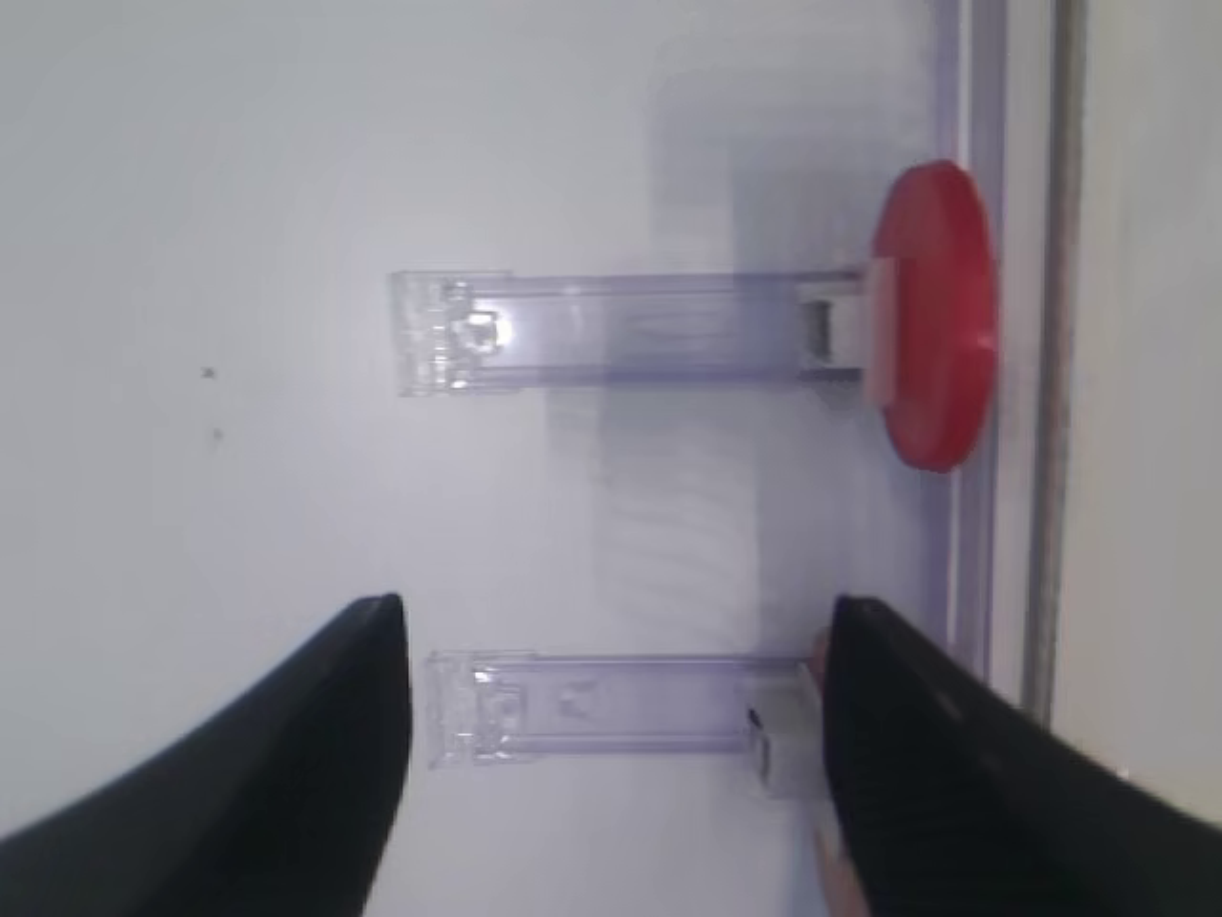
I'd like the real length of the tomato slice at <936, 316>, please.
7.8cm
